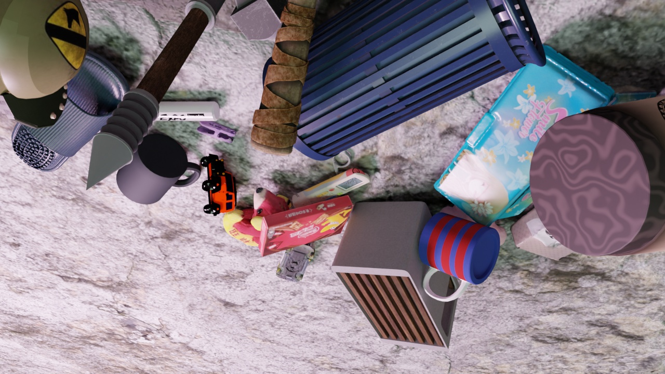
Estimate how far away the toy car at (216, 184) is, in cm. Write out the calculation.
Endpoints: (212, 154), (217, 215)
True size ~ 8.9 cm
Apparent size = sqrt((217 - 212)**2 + (215 - 154)**2) = 61 px
Focal length ~ 480 px
Distance from the camera = focal length * true size / apparent size = 480 * 8.9 / 61 = 70.0 cm
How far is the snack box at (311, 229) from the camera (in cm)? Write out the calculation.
Endpoints: (259, 237), (351, 211)
True size ~ 14.0 cm
Apparent size = sqrt((351 - 259)**2 + (237 - 211)**2) = 96 px
Distance from the camera = focal length * true size / apparent size = 480 * 14.0 / 96 = 70.0 cm
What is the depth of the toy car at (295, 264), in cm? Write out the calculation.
Endpoints: (310, 243), (291, 281)
True size ~ 7.4 cm
Apparent size = sqrt((310 - 291)**2 + (281 - 243)**2) = 42 px
Distance from the camera = focal length * true size / apparent size = 480 * 7.4 / 42 = 84.6 cm
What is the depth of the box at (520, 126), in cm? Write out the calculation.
Endpoints: (434, 185), (655, 94)
True size ~ 28.7 cm
Apparent size = sqrt((655 - 434)**2 + (185 - 94)**2) = 239 px
Distance from the camera = focal length * true size / apparent size = 480 * 28.7 / 239 = 57.6 cm
